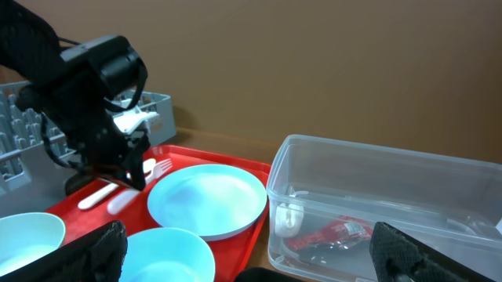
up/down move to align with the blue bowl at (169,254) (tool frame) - Down by 172mm.
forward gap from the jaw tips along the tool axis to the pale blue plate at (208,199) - 266mm.
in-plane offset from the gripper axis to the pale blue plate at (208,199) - Left by 68mm and down by 190mm.
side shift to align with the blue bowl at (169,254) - Left by 92mm.
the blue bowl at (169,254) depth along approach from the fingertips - 139mm.
